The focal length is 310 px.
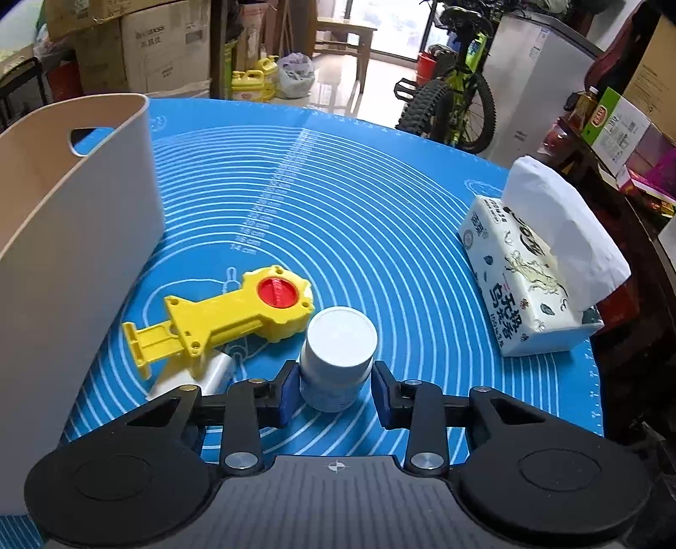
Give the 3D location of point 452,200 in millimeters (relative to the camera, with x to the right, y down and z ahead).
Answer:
(126, -106, 317)

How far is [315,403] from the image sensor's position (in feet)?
0.546

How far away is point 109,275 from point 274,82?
1539 millimetres

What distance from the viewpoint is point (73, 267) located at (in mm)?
125

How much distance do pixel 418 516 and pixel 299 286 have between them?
0.167m

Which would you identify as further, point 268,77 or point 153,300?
point 268,77

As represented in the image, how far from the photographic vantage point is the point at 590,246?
162 millimetres

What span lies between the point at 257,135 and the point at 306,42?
65.55 inches

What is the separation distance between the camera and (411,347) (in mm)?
213

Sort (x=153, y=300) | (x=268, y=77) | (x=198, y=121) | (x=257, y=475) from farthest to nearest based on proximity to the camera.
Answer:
(x=268, y=77) → (x=198, y=121) → (x=153, y=300) → (x=257, y=475)

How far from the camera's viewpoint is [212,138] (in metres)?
0.327

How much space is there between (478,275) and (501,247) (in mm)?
38

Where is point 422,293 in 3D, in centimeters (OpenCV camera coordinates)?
(6.7, -0.3, 24.1)

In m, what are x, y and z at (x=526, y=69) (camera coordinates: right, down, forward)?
(0.746, -0.899, 0.826)

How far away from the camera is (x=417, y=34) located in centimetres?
202.3

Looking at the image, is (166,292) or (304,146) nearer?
(166,292)

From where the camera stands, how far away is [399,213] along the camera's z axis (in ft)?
0.952

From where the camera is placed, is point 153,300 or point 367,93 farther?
point 367,93

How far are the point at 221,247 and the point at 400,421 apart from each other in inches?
7.80

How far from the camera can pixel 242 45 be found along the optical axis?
3.330 feet

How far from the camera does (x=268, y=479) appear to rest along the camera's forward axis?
0.171 feet

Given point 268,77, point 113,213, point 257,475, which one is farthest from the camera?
point 268,77

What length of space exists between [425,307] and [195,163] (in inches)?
10.89
